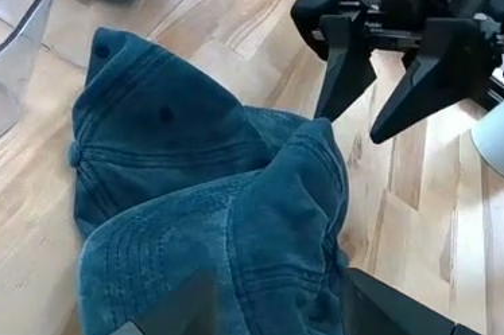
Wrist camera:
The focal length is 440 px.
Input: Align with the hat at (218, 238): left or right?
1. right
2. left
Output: 2
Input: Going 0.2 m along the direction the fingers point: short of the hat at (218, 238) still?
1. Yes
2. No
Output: 2
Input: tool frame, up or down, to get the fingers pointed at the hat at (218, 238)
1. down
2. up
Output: 1
